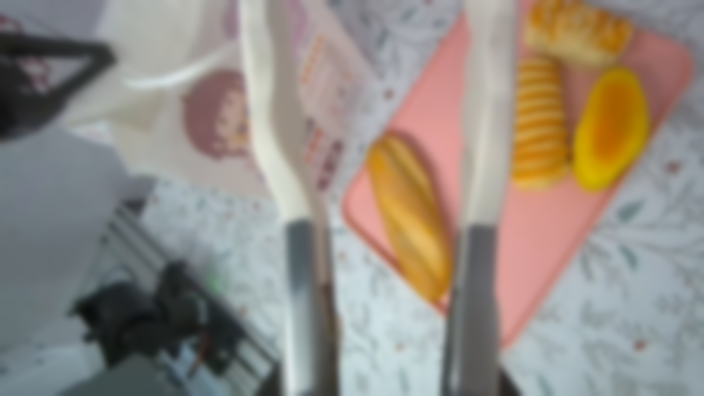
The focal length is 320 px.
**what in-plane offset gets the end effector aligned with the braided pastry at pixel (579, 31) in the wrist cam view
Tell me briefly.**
Slide 21.3 cm to the right and 5.6 cm up.

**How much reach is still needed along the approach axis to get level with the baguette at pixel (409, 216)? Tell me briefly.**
24.0 cm in the pointing direction.

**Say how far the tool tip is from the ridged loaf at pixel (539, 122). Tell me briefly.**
Around 31.8 cm, I'd say.

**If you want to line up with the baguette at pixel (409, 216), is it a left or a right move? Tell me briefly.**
I'm going with right.

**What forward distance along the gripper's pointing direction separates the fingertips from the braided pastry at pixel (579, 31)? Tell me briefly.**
It's 30.9 cm.

